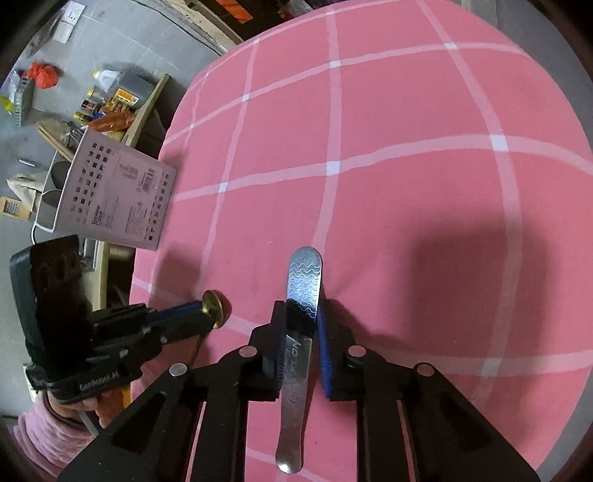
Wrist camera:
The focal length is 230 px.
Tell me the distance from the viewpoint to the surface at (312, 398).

Around 134 mm.

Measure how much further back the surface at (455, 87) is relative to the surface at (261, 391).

Around 43 mm.

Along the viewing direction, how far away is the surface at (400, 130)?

Around 136 mm.

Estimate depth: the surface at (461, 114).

Around 109 mm.

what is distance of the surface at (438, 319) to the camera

Around 105 mm.

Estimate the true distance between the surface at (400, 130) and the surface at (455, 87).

Around 69 mm.

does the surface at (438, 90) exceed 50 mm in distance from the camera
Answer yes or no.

Yes.

